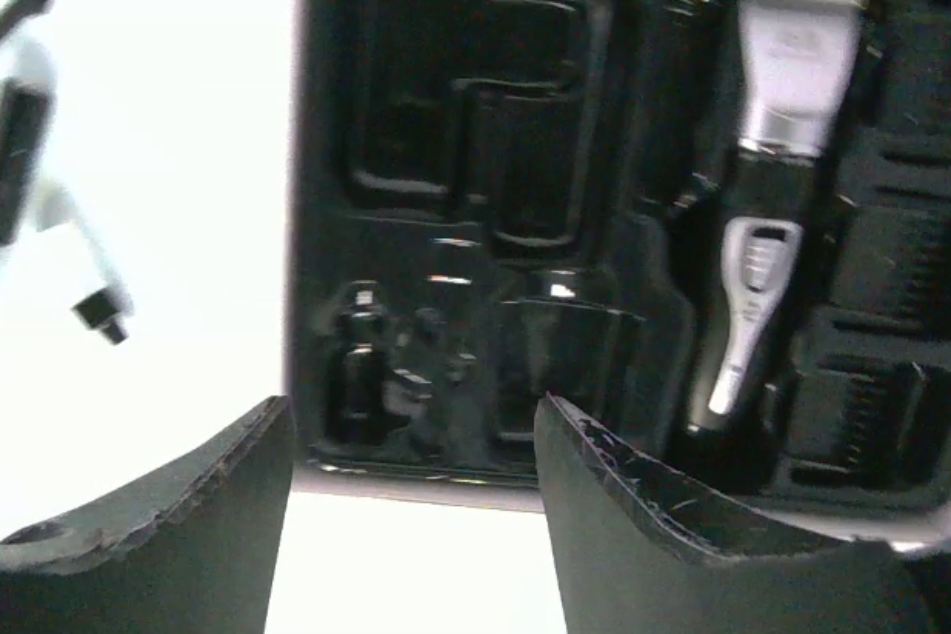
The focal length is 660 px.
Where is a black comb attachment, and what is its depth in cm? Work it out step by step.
Pixel: (925, 242)
Endpoints: (911, 334), (926, 197)
Size in pixels = sqrt((926 - 911)**2 + (334 - 197)**2) = 138 px
Actual size ~ 4.9 cm
Depth = focal length * actual size / size in pixels = 660 * 4.9 / 138 = 23.4 cm
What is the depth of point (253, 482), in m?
0.109
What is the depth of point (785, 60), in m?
0.216
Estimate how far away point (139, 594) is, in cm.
6.5
